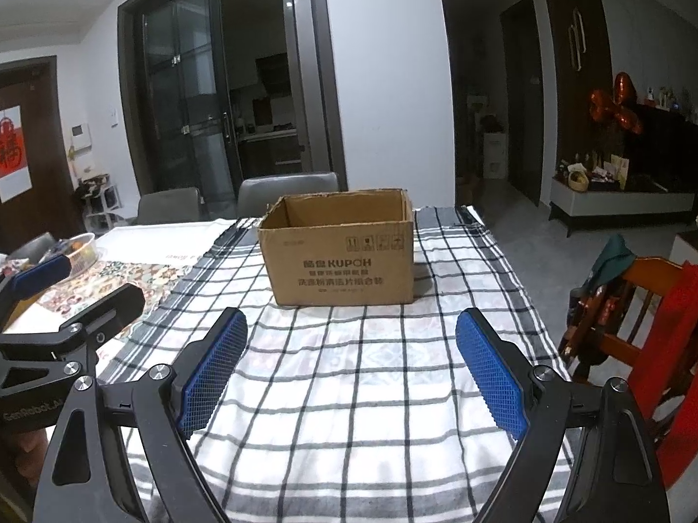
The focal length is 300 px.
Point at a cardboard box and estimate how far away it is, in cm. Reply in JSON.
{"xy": [332, 249], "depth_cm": 44.0}
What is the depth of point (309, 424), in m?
0.287
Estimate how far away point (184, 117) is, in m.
1.708
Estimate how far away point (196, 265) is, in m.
0.673
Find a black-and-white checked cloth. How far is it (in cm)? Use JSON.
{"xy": [348, 414], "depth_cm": 29.9}
